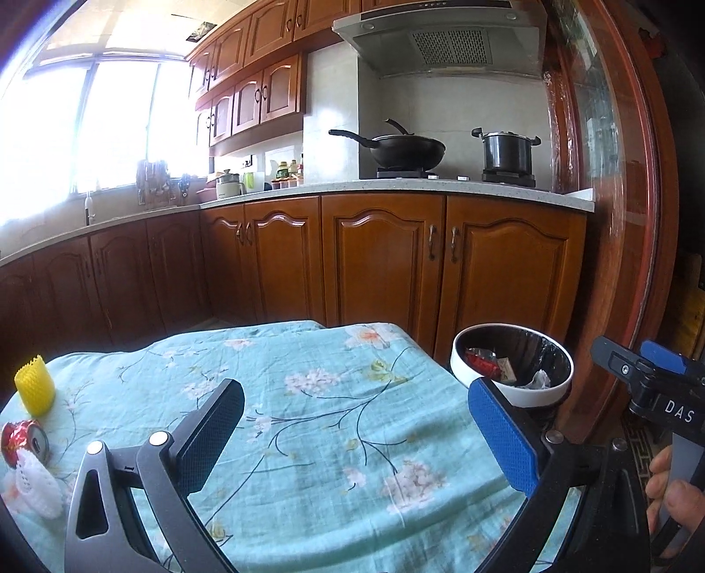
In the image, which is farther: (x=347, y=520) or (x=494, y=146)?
(x=494, y=146)

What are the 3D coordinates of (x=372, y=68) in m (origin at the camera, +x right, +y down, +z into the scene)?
(0.083, -1.242, 1.069)

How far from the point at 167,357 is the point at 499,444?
19.52 inches

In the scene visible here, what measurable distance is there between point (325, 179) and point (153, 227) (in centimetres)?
96.4

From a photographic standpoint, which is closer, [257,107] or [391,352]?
[391,352]

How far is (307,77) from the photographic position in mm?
1105

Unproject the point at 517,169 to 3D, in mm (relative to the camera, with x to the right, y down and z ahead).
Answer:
(590, -484, 795)

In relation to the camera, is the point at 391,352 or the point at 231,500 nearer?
the point at 231,500

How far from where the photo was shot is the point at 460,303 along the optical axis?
0.846 m

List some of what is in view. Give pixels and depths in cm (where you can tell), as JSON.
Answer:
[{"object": "yellow mesh sleeve", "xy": [35, 385]}, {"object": "crushed red can", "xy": [24, 440]}, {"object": "white-rimmed black trash bin", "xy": [520, 399], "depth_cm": 27.4}, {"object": "wok", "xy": [402, 150], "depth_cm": 92.1}, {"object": "pot", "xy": [506, 152], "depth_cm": 78.5}, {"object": "floral tablecloth", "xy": [309, 419], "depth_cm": 28.9}]

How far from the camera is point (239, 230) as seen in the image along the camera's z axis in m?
1.224

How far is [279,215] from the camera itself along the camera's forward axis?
1.076m

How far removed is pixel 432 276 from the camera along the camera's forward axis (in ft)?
2.806

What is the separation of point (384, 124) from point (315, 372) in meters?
1.359

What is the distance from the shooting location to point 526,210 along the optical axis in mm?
652

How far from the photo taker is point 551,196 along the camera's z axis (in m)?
0.576

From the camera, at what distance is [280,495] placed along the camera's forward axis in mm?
190

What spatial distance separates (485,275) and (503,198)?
242mm
